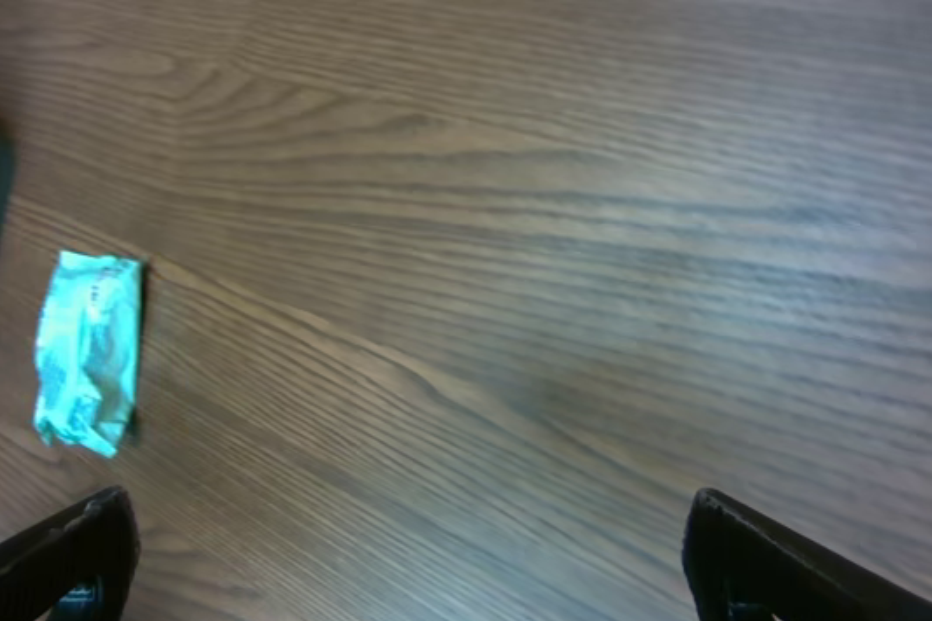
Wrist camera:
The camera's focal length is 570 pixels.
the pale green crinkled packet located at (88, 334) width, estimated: 6.5 centimeters
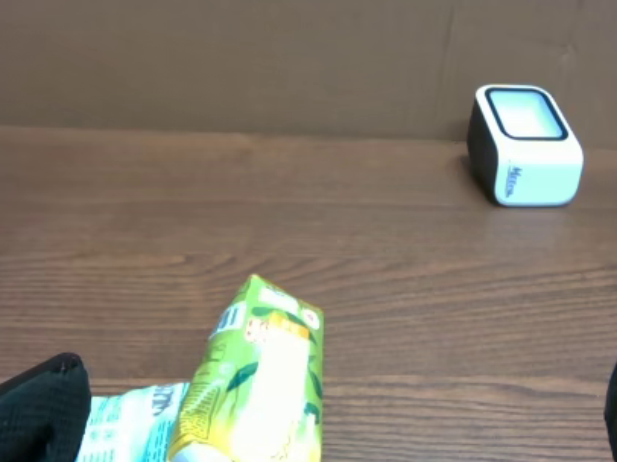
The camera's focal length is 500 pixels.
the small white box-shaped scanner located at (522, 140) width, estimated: 10.9 centimeters
